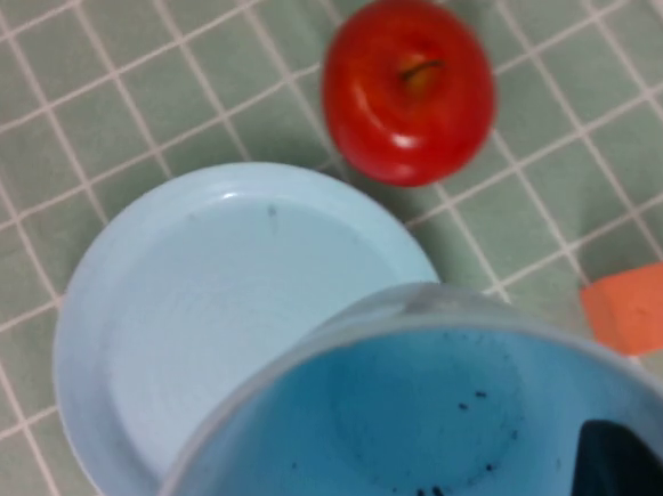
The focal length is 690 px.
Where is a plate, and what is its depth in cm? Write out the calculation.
Pixel: (193, 308)
Edges: (64, 429), (349, 187)
Size in the image = sqrt((349 - 64)^2 + (429 - 187)^2) = 374 px
True size: about 17.9 cm
Distance = focal length * true size / size in the image = 690 * 17.9 / 374 = 33.0 cm
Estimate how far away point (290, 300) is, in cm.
34.7
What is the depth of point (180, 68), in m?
0.376
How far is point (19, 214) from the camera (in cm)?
36.4
